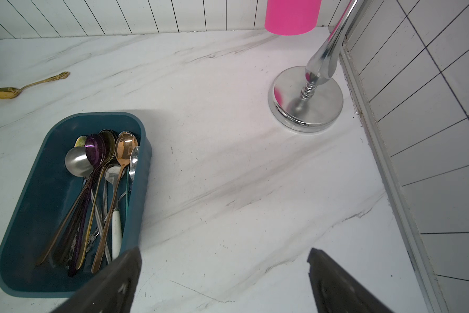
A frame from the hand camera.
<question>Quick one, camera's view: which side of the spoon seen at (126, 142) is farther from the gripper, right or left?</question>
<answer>left</answer>
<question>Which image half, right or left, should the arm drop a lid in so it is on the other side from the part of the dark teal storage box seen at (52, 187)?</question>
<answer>right</answer>
